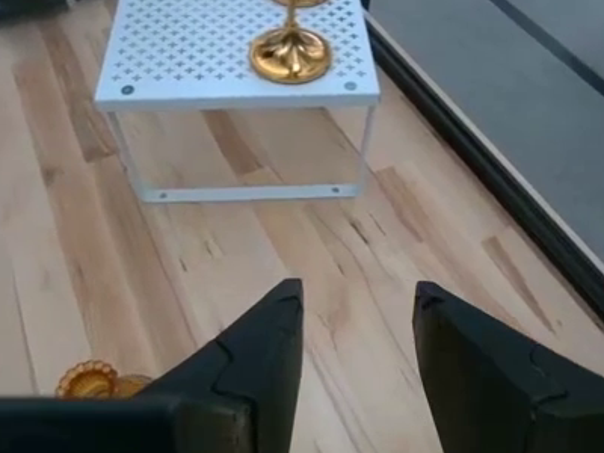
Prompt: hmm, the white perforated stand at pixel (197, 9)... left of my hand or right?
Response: left

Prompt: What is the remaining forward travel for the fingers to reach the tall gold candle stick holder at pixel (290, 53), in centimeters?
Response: around 31.1 cm

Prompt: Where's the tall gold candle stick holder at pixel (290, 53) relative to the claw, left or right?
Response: left

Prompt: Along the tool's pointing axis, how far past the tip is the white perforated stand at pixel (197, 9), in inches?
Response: around 14.7 in

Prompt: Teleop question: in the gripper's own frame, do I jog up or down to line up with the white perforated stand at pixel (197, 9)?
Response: up

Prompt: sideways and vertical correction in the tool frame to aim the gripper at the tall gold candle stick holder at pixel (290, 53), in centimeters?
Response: left by 2.9 cm, up by 4.1 cm

